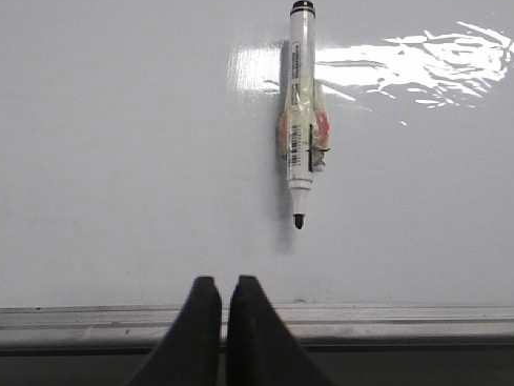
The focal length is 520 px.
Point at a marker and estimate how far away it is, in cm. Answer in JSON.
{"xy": [303, 124], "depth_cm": 29.0}
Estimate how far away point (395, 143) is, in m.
0.315
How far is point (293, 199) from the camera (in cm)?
28.5
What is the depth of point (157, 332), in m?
0.272
